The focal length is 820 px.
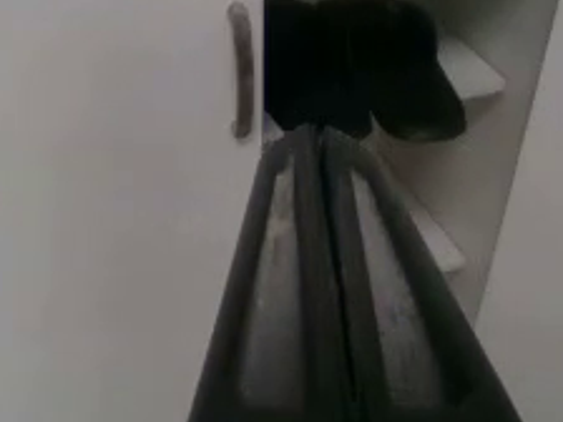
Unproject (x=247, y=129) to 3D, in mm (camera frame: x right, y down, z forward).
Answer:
(-21, -48, 483)

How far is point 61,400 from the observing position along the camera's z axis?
0.578 m

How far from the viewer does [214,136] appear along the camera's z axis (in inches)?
19.11

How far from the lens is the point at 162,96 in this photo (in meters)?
0.453

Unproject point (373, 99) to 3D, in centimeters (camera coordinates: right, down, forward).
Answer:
(6.5, -8.2, 60.4)

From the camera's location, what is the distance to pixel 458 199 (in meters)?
0.757

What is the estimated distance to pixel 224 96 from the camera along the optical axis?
0.470 metres

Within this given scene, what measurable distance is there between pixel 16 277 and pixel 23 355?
0.070 metres

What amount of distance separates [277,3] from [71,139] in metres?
0.285

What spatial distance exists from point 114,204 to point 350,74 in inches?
8.85

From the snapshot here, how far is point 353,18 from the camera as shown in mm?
667

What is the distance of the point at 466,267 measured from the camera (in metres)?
0.768

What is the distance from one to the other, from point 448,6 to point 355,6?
83 mm

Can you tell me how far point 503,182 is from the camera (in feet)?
2.214
